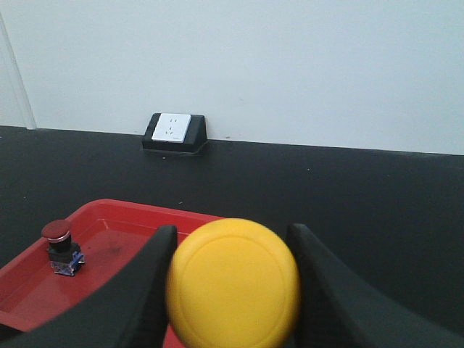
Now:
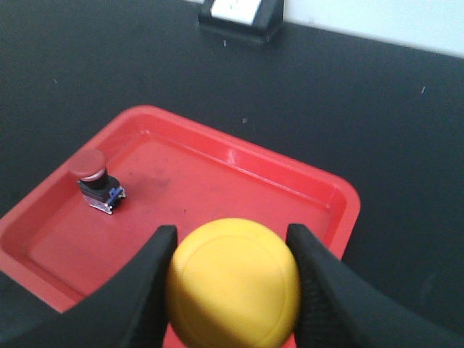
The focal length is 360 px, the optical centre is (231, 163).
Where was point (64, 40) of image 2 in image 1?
[31, 170]
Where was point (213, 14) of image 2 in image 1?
[153, 139]
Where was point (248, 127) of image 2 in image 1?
[183, 206]
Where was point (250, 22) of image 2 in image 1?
[181, 140]
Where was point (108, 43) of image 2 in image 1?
[69, 167]
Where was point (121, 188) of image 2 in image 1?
[82, 254]
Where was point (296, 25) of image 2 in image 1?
[217, 140]
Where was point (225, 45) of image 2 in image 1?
[165, 159]
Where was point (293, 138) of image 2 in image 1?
[218, 208]
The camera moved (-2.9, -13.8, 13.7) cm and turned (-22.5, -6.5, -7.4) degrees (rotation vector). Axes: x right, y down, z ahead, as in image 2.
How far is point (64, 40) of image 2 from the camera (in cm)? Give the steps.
Match in image 1: (31, 170)
Lens distortion: small
Without the rotation = (31, 170) rotated by (22.5, 6.5, 7.4) degrees = (78, 1)
Disparity in y = 1 - 40 = -39 px
Pixels from centre = 1 - 163 = -162 px
Depth = (focal length * move down - pixels from centre * move ahead) / disparity = (360 * (-13.8) - (-162) * 13.7) / (-39) = (-4968 - (-2219.4)) / (-39) = -2748.6 / (-39) = 70.5 cm
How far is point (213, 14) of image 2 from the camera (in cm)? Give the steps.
Match in image 1: (153, 139)
Lens distortion: small
Without the rotation = (153, 139) rotated by (22.5, 6.5, 7.4) degrees = (203, -21)
Disparity in y = -21 - 14 = -35 px
Pixels from centre = -21 - 163 = -184 px
Depth = (focal length * move down - pixels from centre * move ahead) / disparity = (360 * (-13.8) - (-184) * 13.7) / (-35) = (-4968 - (-2520.8)) / (-35) = -2447.2 / (-35) = 69.9 cm
